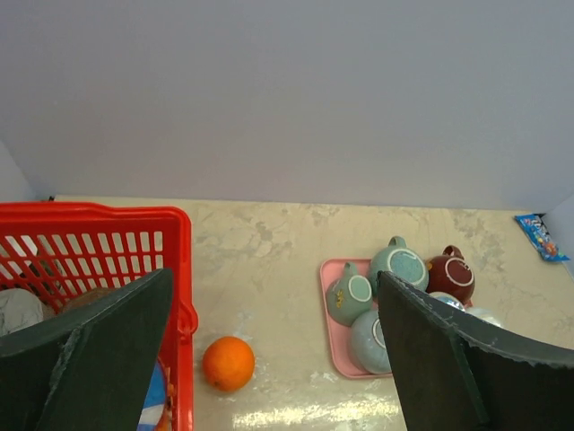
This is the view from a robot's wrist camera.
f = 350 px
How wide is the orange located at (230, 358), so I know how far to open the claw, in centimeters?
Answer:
7.2 cm
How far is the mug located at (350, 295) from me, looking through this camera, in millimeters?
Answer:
592 mm
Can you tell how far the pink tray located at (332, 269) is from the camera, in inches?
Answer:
26.8 in
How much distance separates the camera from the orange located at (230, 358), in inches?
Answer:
19.2 in
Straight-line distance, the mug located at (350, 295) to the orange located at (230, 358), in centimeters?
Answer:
22.2 cm
